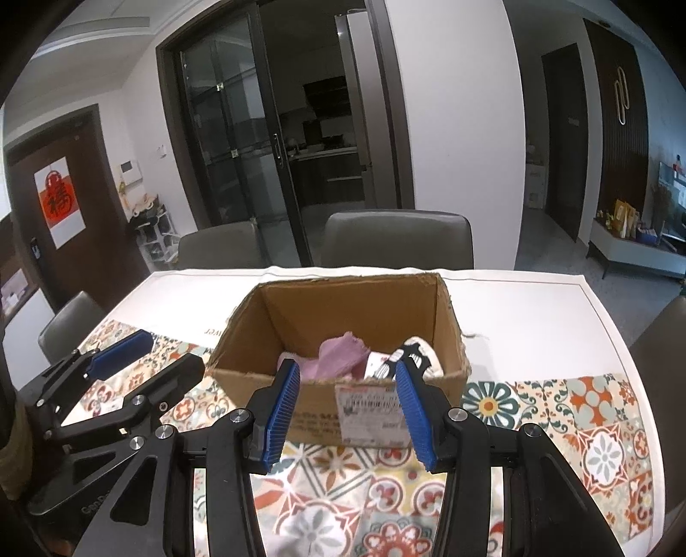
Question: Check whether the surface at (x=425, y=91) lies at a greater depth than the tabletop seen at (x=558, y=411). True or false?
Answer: true

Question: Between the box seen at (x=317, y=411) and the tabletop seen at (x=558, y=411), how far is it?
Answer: Looks like 31.3cm.

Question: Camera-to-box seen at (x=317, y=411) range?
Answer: Depth: 22.1cm.

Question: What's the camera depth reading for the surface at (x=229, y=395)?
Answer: 23.2cm, roughly.

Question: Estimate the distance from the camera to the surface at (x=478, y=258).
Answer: It's 132.5cm away.

